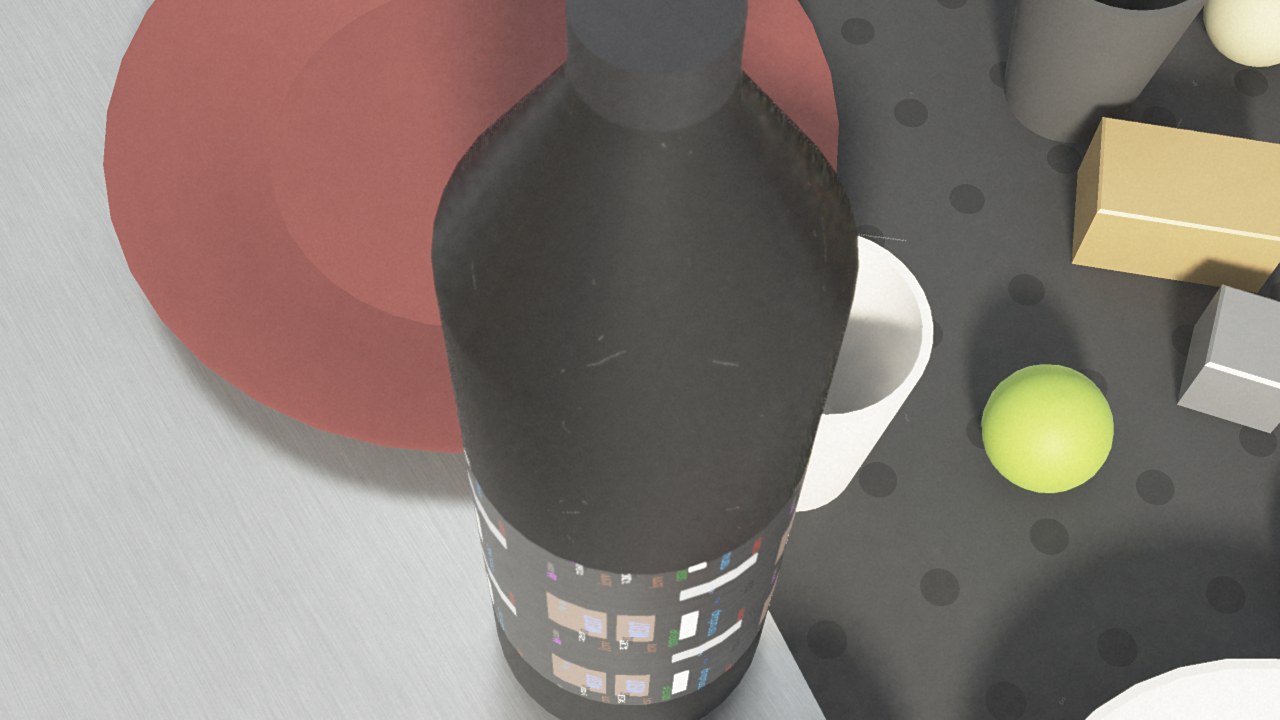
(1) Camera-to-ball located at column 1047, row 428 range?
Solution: ~542 millimeters
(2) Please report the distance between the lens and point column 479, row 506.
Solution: ~425 millimeters
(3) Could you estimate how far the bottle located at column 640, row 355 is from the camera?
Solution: ~316 millimeters
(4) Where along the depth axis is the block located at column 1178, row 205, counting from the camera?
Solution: ~585 millimeters
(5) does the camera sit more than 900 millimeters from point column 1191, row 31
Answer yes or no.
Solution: No
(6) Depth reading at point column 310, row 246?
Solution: ~609 millimeters
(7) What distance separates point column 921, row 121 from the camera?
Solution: ~644 millimeters
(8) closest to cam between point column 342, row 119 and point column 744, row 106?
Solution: Point column 744, row 106
